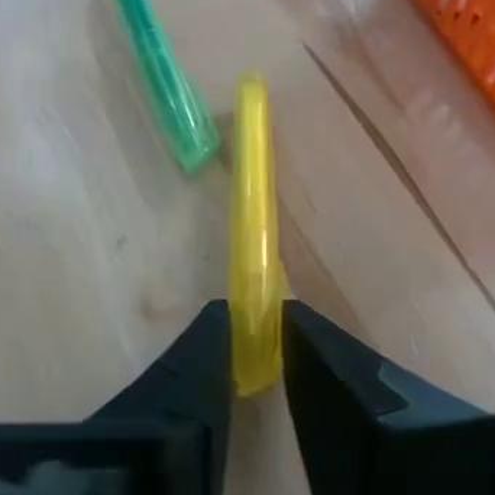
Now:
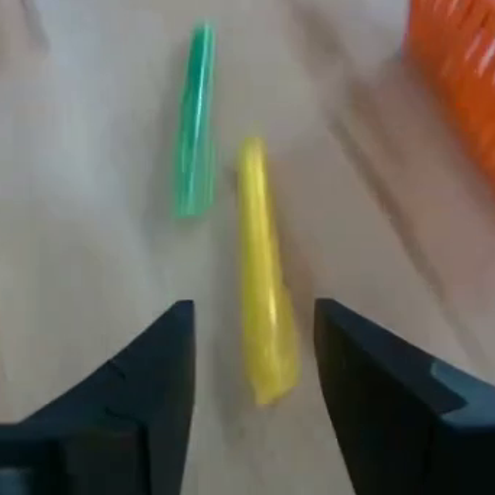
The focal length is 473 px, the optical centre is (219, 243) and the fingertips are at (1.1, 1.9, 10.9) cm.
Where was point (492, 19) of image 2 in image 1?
out of view
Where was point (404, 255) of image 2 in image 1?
[419, 211]
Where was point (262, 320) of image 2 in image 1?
[253, 302]
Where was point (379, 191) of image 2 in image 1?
[376, 139]
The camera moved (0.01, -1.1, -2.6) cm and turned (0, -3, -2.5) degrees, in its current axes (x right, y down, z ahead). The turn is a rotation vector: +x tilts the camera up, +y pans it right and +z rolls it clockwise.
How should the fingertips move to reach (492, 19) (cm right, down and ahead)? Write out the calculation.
Same point in image 1: out of view, so can't triangulate
Depth ~ 12.6 cm
Right of the camera ~ 7.4 cm
Down from the camera ~ -6.1 cm
Offset = (right, down, depth) - fingertips = (7.4, -6.1, 12.6) - (1.1, 1.9, 10.9) = (6.3, -8.0, 1.7) cm
Would closing now pinch that exact spot? no
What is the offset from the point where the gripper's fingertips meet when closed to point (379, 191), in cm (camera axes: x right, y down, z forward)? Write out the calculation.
Same point in image 1: (376, 139)
Lens distortion: small
Corrected for the turn = (376, 139) rotated by (0, 3, 2.5) degrees = (409, 145)
Parallax in y = 145 - 191 = -46 px
Pixels from centre = 145 - 243 = -98 px
Depth = (focal length * move down - pixels from centre * move ahead) / parallax = (473 * (-1.1) - (-98) * (-2.6)) / (-46) = (-520.3 - 254.8) / (-46) = -775.1 / (-46) = 16.9 cm
Right of the camera = (x - centre x) * depth / focal length = (379 - 219) * 16.9 / 473 = 5.7 cm
Down from the camera = (y - centre y) * depth / focal length = (191 - 243) * 16.9 / 473 = -1.9 cm
Offset = (right, down, depth) - fingertips = (5.7, -1.9, 16.9) - (1.1, 1.9, 10.9) = (4.6, -3.8, 6.0) cm
Would closing now pinch that exact spot? no
